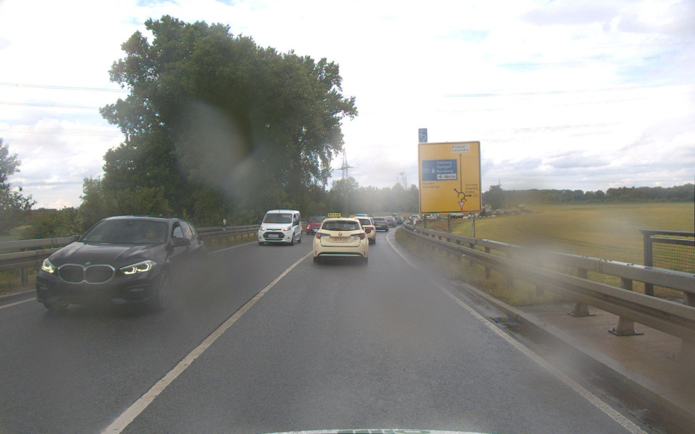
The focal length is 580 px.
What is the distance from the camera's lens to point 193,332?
7609mm

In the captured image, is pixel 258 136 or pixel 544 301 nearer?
pixel 544 301

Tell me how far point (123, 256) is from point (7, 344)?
8.14 ft

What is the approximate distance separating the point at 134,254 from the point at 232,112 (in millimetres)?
60419

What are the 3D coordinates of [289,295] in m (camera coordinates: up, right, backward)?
(-1.50, -1.21, -11.21)

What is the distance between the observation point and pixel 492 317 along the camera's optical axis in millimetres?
8965

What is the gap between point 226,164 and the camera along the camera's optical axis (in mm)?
70892

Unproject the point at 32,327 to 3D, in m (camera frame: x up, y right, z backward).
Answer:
(-1.47, -4.33, -7.89)

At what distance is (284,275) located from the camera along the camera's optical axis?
14.9m

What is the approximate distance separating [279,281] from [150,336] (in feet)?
20.8

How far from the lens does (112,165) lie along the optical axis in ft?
239

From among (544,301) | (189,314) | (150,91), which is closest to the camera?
(189,314)

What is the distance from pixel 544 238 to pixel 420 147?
1778 inches

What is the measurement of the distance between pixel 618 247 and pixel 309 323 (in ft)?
186

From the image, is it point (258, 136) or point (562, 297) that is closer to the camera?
point (562, 297)

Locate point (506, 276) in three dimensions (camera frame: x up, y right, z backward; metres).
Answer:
(-1.39, 3.53, -13.48)

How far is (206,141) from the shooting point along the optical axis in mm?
70874

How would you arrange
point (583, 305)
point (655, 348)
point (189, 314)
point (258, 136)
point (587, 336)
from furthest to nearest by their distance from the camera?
point (258, 136)
point (189, 314)
point (583, 305)
point (587, 336)
point (655, 348)

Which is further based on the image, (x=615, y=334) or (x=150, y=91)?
(x=150, y=91)

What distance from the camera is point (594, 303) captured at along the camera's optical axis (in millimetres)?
7367

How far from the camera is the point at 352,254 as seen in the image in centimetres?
1771

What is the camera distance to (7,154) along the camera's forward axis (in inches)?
1670

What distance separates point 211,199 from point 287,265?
171 ft
